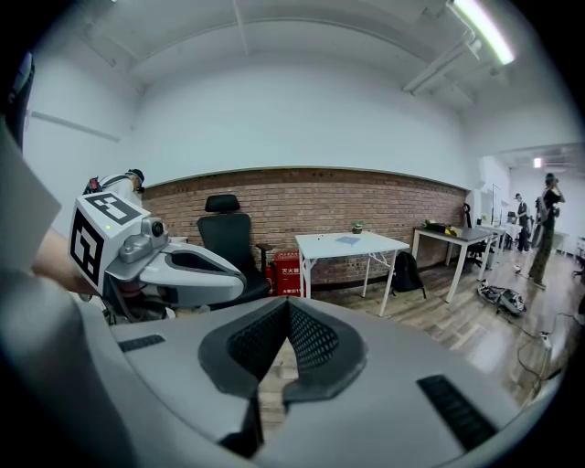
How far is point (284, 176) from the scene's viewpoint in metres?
1.408

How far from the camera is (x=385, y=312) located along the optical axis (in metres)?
1.149

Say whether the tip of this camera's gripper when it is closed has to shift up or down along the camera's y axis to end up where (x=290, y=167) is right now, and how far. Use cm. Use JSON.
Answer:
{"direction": "up", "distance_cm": 67.2}

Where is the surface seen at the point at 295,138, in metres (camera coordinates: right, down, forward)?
(0.046, -0.910, 1.217)

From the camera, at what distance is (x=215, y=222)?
1270 millimetres

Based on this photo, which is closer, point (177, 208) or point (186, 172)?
point (186, 172)

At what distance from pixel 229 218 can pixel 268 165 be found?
646 mm

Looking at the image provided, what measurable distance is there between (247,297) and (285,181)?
1.152m

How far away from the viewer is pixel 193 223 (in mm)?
1431

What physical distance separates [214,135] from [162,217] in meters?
1.205

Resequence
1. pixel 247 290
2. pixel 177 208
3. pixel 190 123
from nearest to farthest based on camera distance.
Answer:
pixel 247 290, pixel 190 123, pixel 177 208

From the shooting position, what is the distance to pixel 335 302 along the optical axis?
1.429 metres

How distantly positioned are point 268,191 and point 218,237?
0.691 metres

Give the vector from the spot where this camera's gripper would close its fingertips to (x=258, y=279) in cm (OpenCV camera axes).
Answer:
(-26.5, 35.1, 98.8)

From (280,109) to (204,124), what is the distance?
82.3 centimetres

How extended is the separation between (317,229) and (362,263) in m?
0.761

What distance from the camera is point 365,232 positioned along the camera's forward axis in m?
1.370

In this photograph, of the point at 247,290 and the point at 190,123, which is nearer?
the point at 247,290

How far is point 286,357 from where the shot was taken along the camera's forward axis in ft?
2.714

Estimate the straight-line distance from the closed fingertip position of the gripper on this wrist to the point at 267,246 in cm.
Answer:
105.2

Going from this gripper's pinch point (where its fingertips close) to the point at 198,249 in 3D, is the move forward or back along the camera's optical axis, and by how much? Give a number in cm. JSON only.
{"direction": "forward", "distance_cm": 5.7}

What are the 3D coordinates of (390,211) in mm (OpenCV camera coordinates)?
(1266, -242, 1526)

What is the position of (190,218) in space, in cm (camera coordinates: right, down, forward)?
(-118.5, -13.8, 142.1)

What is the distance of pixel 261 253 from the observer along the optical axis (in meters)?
1.192

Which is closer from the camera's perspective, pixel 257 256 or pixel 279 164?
pixel 279 164

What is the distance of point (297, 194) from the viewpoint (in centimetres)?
144.3

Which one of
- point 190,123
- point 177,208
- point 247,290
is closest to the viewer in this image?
point 247,290
